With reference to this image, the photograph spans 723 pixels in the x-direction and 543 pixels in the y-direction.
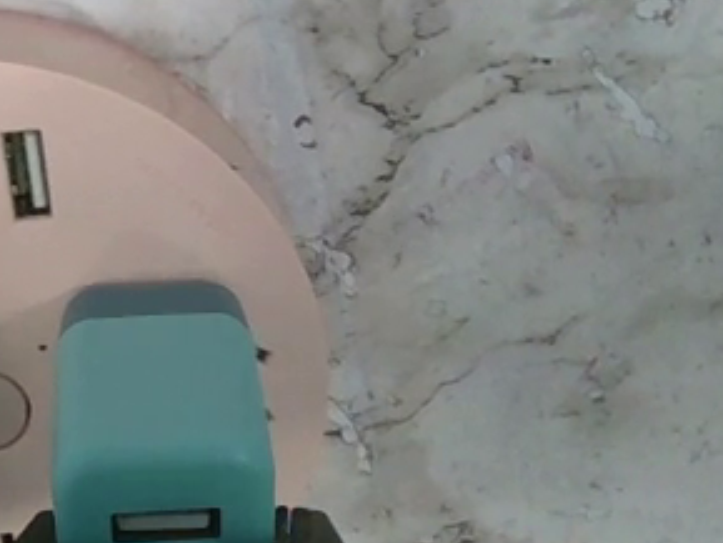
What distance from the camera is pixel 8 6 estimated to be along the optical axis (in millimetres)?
166

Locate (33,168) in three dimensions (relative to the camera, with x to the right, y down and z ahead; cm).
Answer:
(-4.6, -1.4, 15.0)

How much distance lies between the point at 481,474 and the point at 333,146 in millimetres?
77

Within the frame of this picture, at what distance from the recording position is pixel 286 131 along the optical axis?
0.183 meters

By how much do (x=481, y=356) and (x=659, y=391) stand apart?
0.039m

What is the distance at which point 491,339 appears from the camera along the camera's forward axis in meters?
0.208

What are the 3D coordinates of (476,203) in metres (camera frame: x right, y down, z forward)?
(0.019, -0.011, 0.196)

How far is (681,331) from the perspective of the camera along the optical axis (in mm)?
217

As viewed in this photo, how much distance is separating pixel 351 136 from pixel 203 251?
41 mm

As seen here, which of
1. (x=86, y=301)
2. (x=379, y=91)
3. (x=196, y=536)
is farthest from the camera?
(x=379, y=91)

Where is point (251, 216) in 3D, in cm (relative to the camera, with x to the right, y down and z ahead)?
(-1.6, -0.8, 15.7)

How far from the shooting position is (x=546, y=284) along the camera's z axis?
0.677 ft

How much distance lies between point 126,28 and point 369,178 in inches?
1.88

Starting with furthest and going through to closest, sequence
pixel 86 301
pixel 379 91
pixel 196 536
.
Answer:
pixel 379 91, pixel 86 301, pixel 196 536

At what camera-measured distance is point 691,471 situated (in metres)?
0.232

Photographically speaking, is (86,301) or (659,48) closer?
(86,301)

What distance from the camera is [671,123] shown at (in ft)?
0.652

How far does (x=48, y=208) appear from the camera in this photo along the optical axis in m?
0.152

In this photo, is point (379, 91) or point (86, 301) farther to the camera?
point (379, 91)

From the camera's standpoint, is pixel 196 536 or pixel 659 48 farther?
pixel 659 48

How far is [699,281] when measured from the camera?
213 millimetres

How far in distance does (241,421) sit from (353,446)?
89mm
